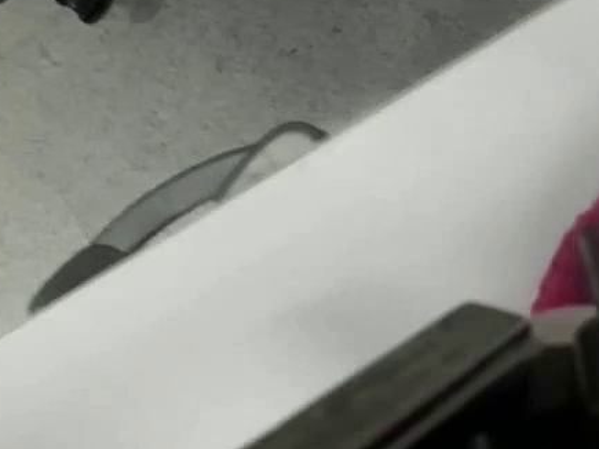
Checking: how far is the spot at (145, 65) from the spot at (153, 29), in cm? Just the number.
2.8
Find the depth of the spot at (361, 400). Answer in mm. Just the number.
114
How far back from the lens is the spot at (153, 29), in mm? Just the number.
769
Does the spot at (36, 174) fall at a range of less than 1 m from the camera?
Yes
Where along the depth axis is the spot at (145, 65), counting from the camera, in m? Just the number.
0.779
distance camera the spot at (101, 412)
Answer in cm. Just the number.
25.2
